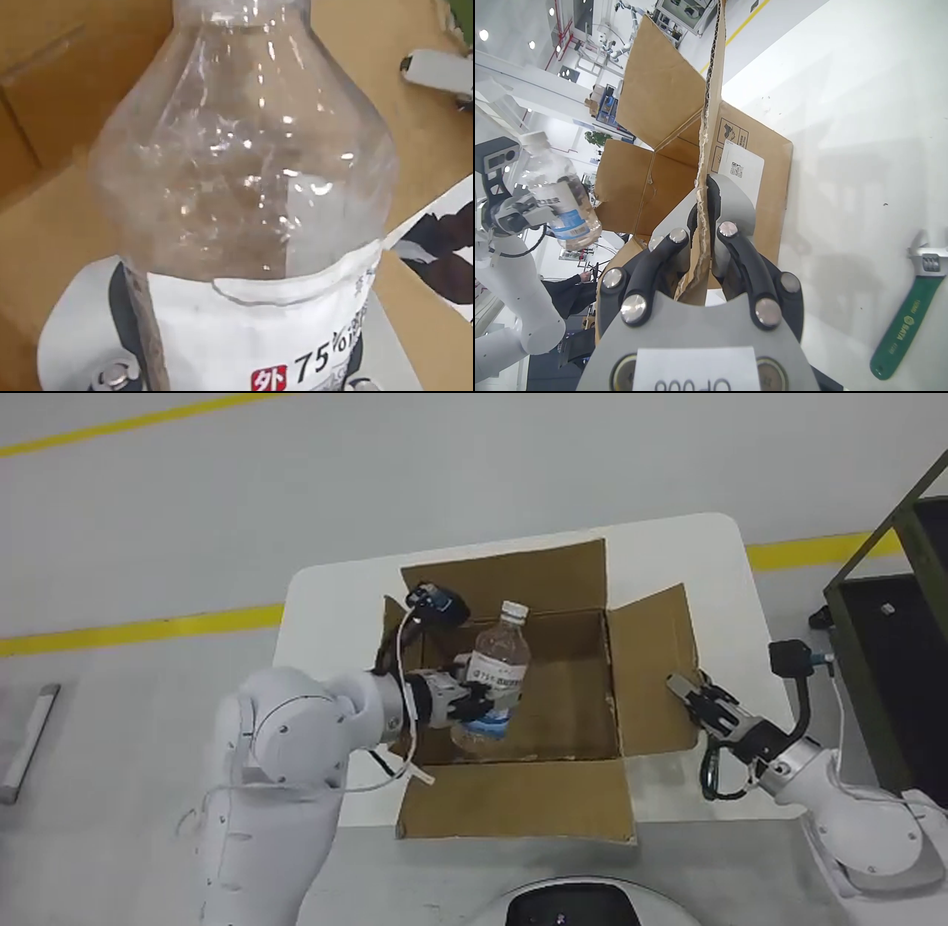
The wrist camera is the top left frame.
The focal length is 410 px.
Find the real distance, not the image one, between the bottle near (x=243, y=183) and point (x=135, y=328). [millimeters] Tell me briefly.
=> Somewhere around 55 millimetres.
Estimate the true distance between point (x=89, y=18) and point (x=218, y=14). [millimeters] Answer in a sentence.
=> I'd say 217 millimetres.
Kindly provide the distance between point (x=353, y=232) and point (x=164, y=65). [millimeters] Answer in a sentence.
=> It comes to 45 millimetres.
